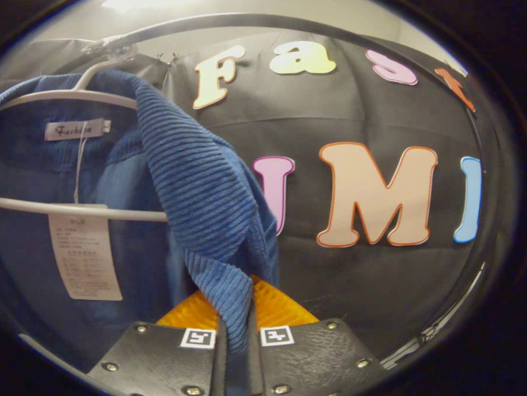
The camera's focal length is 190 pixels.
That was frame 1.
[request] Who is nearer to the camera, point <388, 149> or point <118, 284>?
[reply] point <118, 284>
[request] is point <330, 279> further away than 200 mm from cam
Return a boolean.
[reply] true
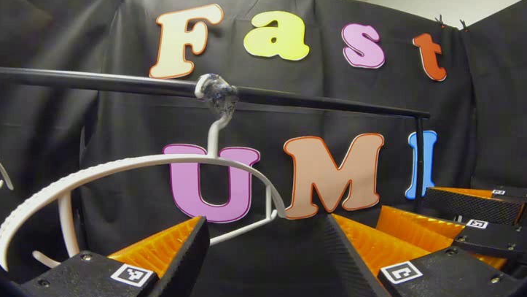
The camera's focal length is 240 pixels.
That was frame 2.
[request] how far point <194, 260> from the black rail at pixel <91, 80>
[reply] 163 mm
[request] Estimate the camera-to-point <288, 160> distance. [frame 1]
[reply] 500 mm
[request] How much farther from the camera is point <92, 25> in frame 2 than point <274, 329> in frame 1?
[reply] 462 mm
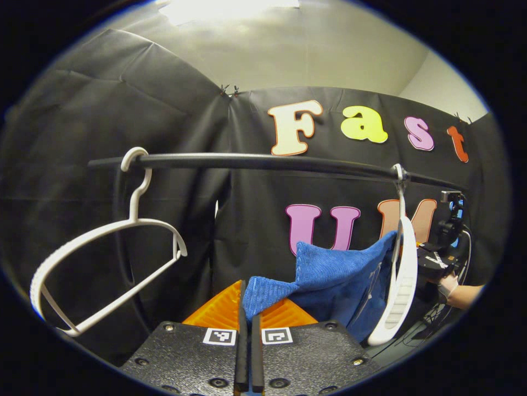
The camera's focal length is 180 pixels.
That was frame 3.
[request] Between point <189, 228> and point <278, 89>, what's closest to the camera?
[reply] point <189, 228>
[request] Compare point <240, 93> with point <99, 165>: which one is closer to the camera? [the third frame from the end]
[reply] point <99, 165>
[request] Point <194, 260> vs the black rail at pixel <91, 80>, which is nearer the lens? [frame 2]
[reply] point <194, 260>
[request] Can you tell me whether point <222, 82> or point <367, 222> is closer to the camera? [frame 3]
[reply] point <367, 222>
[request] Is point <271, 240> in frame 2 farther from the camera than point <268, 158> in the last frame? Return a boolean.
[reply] true
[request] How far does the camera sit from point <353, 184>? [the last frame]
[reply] 645 mm
